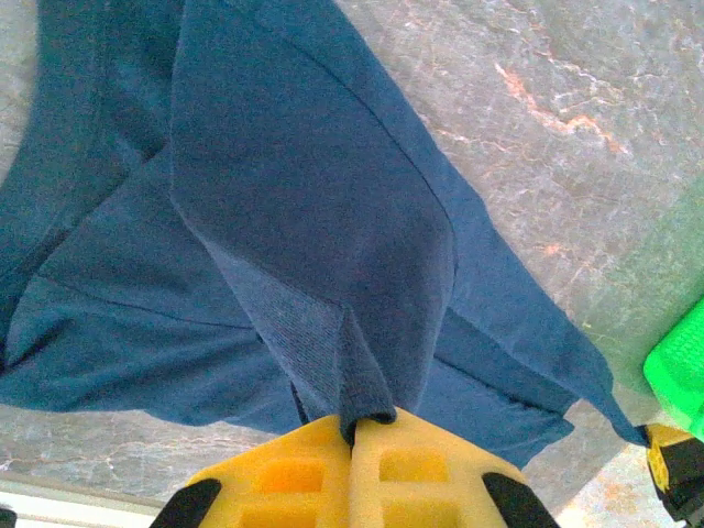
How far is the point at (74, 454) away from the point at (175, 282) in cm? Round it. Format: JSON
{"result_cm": 14}
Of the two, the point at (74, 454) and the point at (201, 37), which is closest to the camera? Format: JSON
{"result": "point at (201, 37)"}
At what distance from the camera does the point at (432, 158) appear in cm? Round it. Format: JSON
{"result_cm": 28}
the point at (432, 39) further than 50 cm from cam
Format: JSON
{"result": false}
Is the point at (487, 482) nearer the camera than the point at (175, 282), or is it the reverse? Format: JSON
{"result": "point at (487, 482)"}
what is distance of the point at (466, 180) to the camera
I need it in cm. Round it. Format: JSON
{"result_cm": 31}
